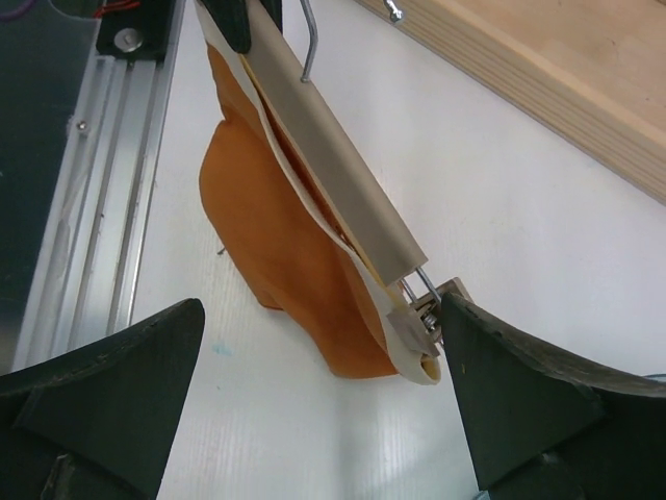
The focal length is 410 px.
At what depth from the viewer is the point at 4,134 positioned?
39.6 centimetres

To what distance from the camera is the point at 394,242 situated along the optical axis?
0.167 meters

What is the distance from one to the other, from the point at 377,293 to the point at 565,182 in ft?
0.950

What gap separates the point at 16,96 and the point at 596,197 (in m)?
0.578

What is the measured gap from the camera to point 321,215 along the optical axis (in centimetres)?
20.8

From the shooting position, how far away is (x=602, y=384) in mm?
67

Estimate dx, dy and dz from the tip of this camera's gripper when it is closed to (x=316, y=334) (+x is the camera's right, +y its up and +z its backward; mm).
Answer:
(-9, -45, -174)

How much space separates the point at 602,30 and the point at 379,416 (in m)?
0.462

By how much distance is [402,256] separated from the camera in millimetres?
166

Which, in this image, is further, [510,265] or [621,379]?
[510,265]

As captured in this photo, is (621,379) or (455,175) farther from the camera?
(455,175)

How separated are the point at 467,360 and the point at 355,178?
0.087 meters

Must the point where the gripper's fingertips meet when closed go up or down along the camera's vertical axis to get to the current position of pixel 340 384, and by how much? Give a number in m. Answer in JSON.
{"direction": "down", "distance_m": 0.086}

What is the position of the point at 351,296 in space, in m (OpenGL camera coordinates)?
(0.012, -0.033, -0.312)

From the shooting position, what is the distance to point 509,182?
0.389 meters

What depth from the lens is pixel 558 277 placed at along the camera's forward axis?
0.361m

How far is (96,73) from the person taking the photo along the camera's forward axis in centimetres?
41.9

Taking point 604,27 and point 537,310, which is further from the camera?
point 604,27

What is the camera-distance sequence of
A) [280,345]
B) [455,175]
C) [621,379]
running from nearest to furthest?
[621,379]
[280,345]
[455,175]

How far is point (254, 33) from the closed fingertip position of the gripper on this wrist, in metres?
0.130

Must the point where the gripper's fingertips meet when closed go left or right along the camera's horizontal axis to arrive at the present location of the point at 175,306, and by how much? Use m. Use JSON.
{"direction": "left", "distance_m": 0.047}

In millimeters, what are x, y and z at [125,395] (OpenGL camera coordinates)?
(-50, -34, -96)

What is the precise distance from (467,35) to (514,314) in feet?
0.872

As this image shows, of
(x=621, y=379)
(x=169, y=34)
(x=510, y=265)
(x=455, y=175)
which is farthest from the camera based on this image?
(x=169, y=34)

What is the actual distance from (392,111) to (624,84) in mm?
242

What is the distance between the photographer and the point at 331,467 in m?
0.312

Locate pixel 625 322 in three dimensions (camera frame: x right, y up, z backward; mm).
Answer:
(250, -59, -350)
